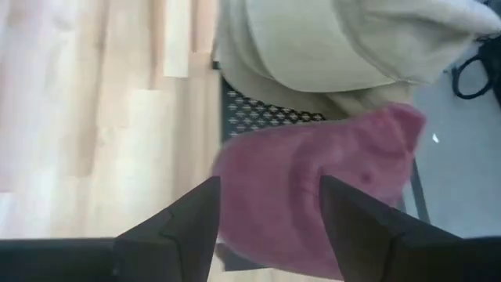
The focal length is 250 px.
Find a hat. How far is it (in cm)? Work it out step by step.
Pixel: (303, 49)
Endpoints: (218, 55), (459, 55)
Span in the image = 459 - 218 = 241 px
Actual span ~ 22.6 cm
Distance from the camera = focal length * actual span / span in the image = 250 * 22.6 / 241 = 23.4 cm
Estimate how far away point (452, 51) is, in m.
0.222
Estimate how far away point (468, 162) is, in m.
1.547
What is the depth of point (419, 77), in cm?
23.8
